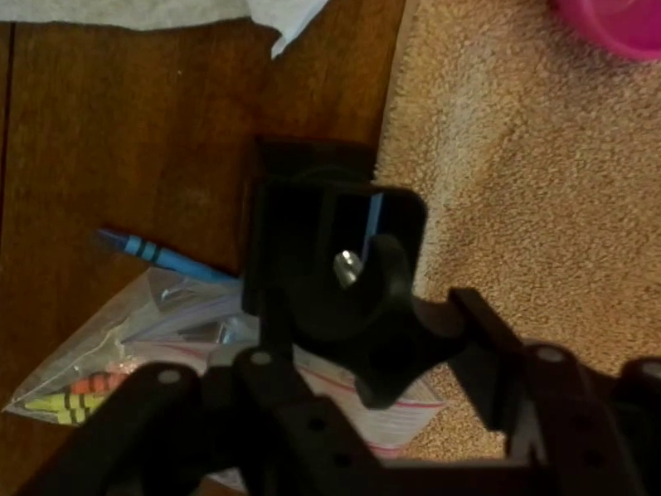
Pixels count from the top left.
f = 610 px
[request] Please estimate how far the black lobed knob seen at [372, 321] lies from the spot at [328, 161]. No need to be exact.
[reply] 7 cm
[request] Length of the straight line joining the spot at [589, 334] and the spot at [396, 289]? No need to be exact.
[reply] 18 cm
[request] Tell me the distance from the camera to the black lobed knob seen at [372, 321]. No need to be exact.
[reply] 15 cm
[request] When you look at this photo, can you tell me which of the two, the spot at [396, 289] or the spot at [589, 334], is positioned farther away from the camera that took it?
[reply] The spot at [589, 334]
